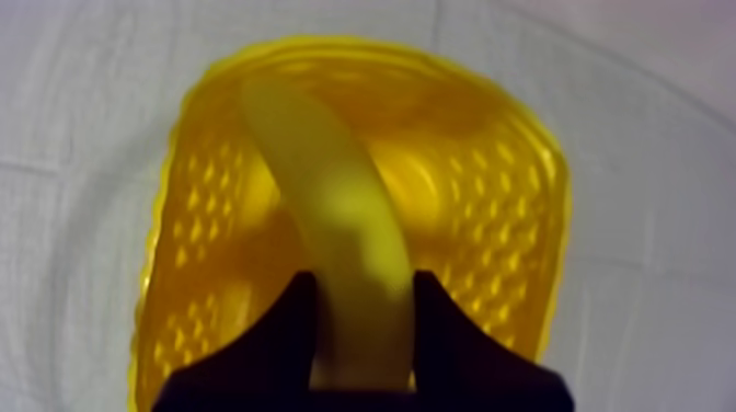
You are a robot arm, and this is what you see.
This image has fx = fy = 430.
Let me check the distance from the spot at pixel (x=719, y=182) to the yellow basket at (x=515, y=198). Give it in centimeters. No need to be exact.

approximately 35 centimeters

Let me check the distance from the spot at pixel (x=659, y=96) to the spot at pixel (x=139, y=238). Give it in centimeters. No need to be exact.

approximately 47 centimeters

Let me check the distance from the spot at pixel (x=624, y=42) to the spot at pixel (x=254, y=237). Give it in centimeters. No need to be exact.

approximately 37 centimeters

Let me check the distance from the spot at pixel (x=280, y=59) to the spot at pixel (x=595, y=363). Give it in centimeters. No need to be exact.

approximately 34 centimeters

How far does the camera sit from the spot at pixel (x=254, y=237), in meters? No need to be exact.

approximately 0.24 meters

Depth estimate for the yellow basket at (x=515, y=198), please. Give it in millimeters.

approximately 224 millimeters

